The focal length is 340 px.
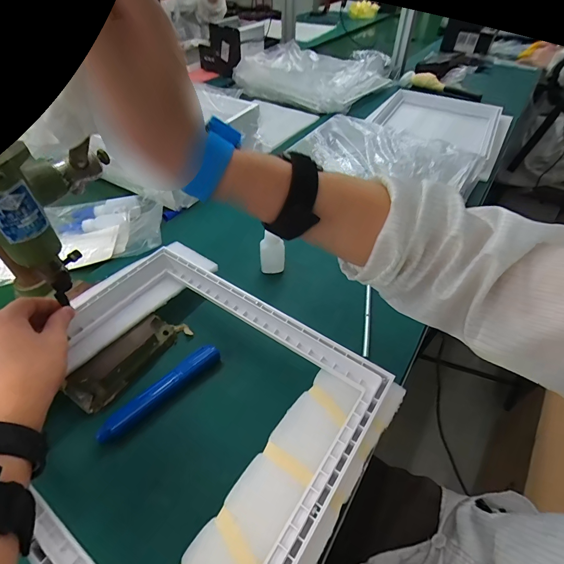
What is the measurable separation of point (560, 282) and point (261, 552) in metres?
0.287

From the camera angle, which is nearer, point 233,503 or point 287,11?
point 233,503

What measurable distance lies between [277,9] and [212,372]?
1214 mm

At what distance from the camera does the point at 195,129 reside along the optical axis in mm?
229

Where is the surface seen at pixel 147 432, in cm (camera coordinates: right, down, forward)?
(-13.9, 15.6, 35.4)

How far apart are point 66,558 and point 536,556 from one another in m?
0.344

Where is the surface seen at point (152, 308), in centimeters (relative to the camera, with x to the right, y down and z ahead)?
(-16.0, 3.3, 42.2)

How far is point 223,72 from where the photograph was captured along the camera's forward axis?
102.6cm

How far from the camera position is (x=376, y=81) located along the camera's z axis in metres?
0.868

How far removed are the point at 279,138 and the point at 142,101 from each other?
85.8 cm

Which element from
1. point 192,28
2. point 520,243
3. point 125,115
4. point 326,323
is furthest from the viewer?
point 192,28

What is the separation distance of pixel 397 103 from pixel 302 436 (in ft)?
2.751

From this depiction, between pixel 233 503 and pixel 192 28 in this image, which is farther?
pixel 192 28

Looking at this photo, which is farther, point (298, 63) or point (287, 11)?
point (287, 11)

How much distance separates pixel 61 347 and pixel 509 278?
14.99 inches

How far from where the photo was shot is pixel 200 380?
40.0 centimetres

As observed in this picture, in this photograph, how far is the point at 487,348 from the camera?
267 millimetres

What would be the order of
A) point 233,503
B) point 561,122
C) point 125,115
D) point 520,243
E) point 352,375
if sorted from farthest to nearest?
1. point 561,122
2. point 352,375
3. point 233,503
4. point 520,243
5. point 125,115

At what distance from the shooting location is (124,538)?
0.277 m

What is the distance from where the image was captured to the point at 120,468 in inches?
12.78

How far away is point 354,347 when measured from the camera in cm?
45.7

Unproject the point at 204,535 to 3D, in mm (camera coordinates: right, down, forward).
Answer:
(-61, 198, 267)

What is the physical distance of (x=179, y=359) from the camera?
1.391ft
